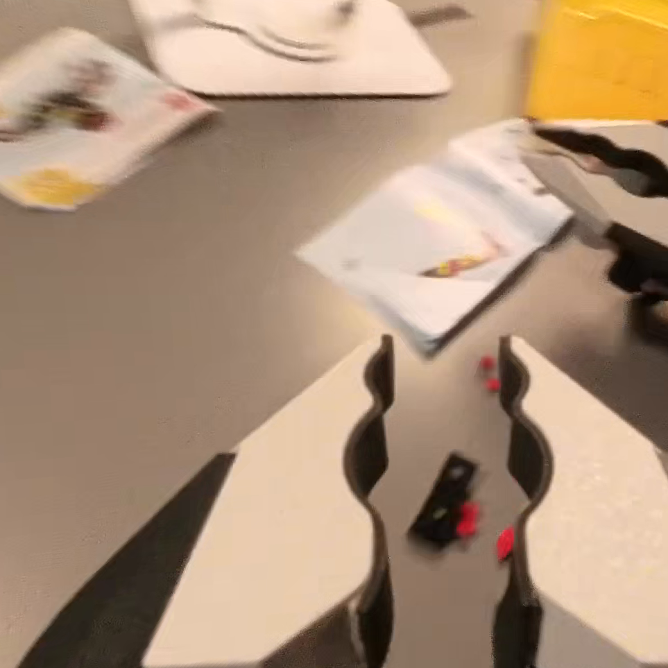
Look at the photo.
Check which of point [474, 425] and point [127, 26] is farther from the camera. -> point [127, 26]
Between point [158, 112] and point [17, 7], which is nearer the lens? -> point [158, 112]
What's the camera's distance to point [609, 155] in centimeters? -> 29.6 centimetres
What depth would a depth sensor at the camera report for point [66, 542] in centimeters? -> 24.2 centimetres
